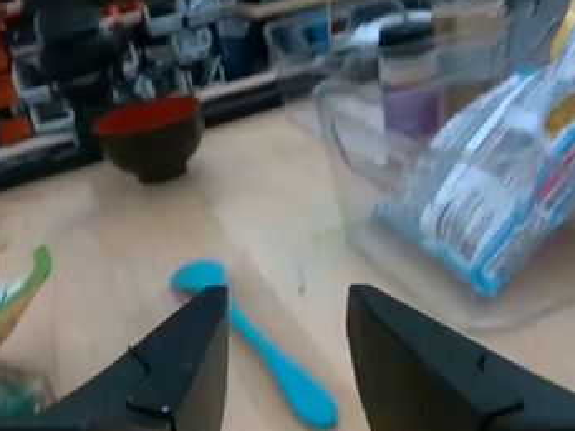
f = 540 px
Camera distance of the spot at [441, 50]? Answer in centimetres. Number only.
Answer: 44.2
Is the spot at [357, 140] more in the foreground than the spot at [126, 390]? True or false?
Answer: false
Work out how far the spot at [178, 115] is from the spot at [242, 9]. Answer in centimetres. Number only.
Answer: 183.6
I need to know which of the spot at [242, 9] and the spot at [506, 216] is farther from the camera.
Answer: spot at [242, 9]
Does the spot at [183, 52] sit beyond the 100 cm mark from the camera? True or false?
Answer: true
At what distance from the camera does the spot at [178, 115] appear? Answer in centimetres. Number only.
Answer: 56.0
